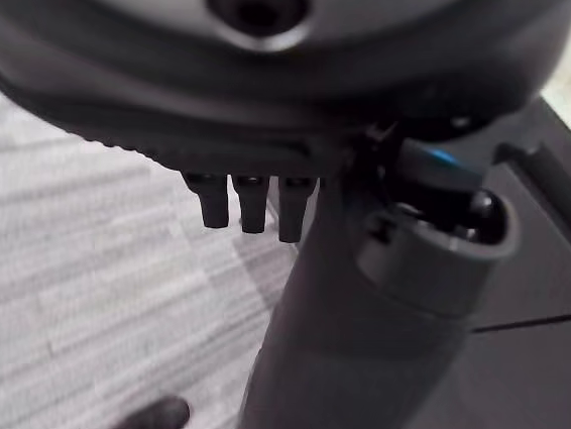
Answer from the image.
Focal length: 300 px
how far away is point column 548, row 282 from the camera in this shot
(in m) Depth: 0.244 meters.
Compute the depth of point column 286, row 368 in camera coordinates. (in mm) I'd say 83 millimeters.
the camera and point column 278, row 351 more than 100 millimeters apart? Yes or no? no
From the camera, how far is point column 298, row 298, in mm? The camera is 76 millimeters from point column 298, row 298.
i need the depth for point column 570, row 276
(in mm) That's 228 millimeters.
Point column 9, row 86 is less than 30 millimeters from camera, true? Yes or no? no
